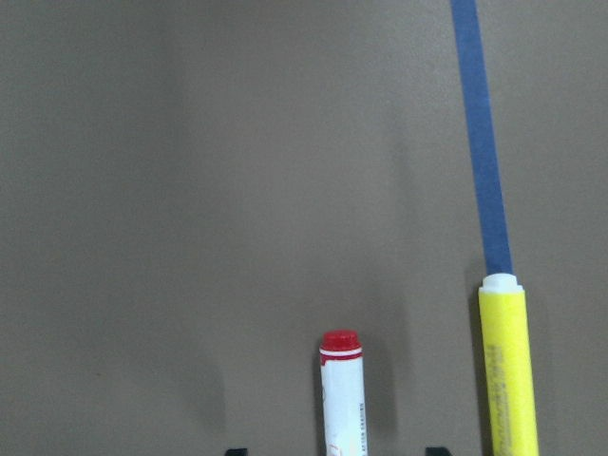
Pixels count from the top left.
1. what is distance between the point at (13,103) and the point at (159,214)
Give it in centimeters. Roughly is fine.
Roughly 8 centimeters in a straight line.
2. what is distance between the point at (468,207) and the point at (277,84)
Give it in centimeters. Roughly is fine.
Roughly 9 centimeters in a straight line.
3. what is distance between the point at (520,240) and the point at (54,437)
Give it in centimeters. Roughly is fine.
Roughly 20 centimeters in a straight line.
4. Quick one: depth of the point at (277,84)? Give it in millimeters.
I'd say 177 millimeters.
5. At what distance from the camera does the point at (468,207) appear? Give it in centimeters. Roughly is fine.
The depth is 17 centimeters.
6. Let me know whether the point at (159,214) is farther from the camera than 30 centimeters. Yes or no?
no
